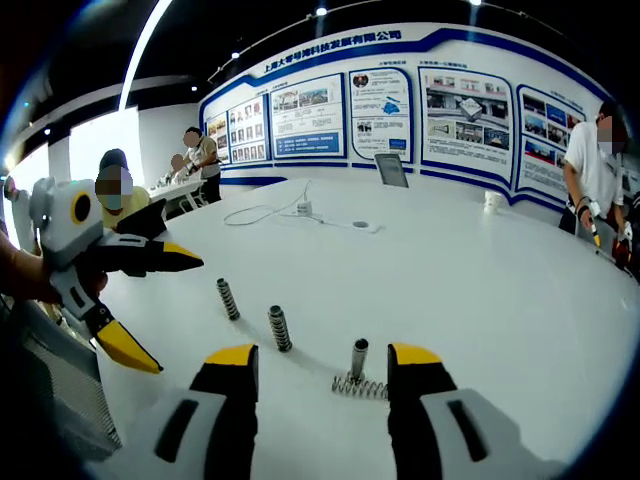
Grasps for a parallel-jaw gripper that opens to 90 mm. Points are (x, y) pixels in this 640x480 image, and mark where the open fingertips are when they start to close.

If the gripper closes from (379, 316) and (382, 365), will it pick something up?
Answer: No

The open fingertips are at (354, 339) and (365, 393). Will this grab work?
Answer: Yes

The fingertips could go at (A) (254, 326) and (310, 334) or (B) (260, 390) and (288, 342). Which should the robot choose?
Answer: A

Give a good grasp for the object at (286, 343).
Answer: [[257, 327], [306, 336]]

